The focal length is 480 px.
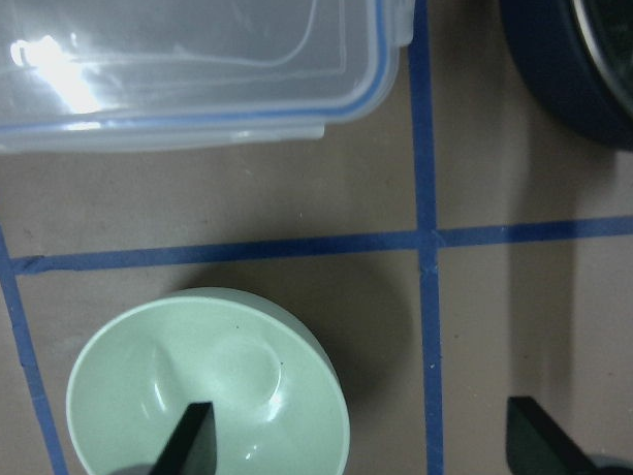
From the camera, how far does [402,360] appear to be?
26.7 cm

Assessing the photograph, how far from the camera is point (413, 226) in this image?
0.812 ft

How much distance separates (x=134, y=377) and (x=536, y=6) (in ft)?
0.834

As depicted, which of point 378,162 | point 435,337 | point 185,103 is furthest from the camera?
point 435,337

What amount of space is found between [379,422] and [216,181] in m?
0.166

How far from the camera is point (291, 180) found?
0.247 metres

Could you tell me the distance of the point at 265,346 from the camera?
26.6 cm

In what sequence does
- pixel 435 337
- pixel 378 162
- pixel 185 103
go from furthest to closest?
pixel 435 337 → pixel 378 162 → pixel 185 103

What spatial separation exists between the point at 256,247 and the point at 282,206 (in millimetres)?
27

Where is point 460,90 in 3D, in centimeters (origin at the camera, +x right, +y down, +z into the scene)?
(6.9, -7.0, 22.9)

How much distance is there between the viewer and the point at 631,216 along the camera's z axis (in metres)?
0.237

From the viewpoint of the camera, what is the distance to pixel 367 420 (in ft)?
0.915

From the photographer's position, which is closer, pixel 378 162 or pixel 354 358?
pixel 378 162

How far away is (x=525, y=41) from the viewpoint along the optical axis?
19.7 centimetres

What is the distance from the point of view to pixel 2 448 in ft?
1.003

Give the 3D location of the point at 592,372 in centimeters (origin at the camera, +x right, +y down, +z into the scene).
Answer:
(15.1, 7.4, 26.0)

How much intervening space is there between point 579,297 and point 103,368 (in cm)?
24.6

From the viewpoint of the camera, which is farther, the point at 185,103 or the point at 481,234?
the point at 481,234

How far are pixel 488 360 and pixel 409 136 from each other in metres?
0.131

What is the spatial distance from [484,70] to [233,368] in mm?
203

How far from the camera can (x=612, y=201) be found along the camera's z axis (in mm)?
236

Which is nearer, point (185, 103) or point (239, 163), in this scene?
point (185, 103)

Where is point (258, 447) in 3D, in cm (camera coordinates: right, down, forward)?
(-3.3, 11.9, 27.2)
